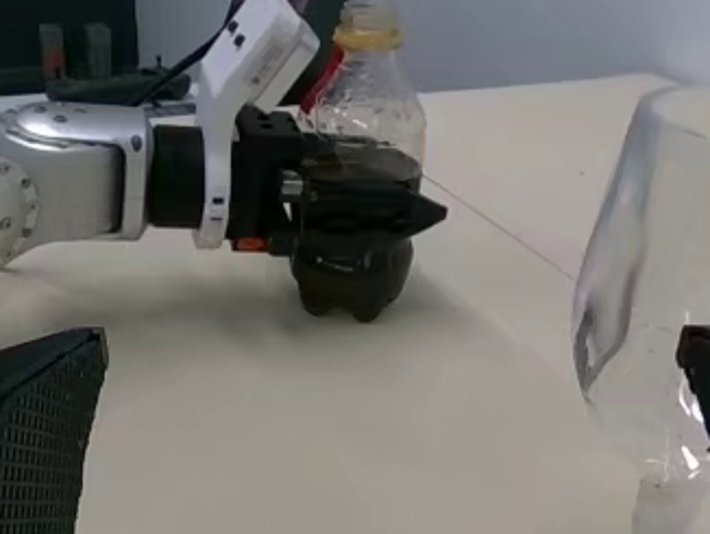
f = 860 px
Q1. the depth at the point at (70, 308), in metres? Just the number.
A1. 0.465

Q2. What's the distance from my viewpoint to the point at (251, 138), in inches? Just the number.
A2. 15.4

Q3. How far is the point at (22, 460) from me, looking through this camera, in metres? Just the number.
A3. 0.075

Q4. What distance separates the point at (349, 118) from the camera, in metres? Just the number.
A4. 0.432

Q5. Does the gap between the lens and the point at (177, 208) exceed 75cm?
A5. no

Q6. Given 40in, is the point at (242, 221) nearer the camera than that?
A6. yes

